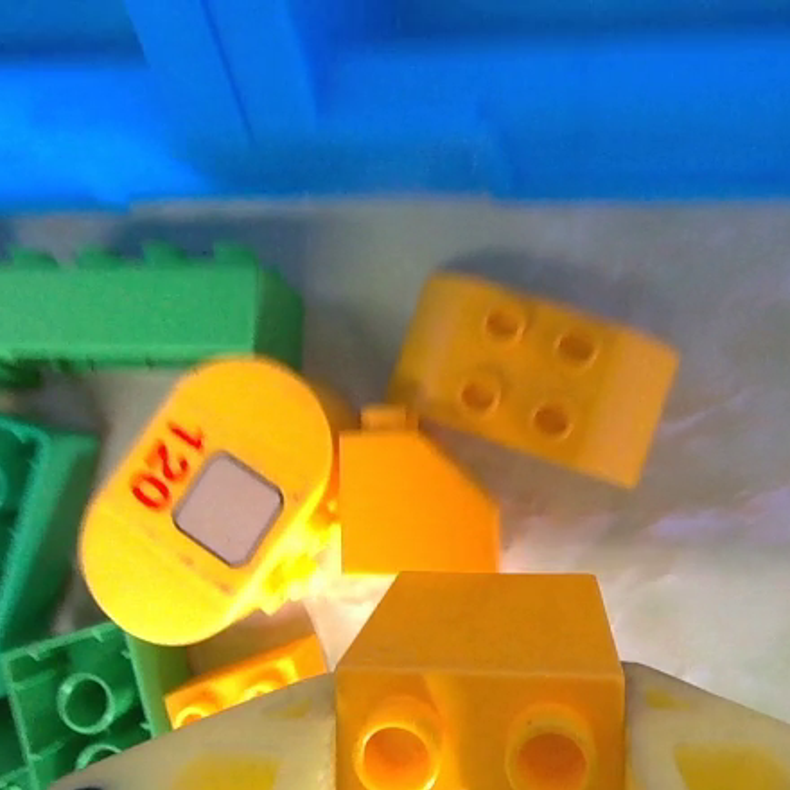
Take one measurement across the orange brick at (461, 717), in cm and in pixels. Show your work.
True span ~ 3.1 cm
Opposite edges: (338, 717), (622, 717)
Apparent span = 622 - 338 = 284 px
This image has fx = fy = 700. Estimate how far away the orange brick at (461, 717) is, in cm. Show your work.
Distance from the camera = focal length * true span / apparent span = 700 * 3.1 / 284 = 7.6 cm
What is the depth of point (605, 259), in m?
0.168
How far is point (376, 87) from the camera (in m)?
0.117
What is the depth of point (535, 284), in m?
0.169
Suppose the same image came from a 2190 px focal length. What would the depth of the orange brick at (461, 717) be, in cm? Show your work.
Distance from the camera = focal length * true span / apparent span = 2190 * 3.1 / 284 = 23.9 cm
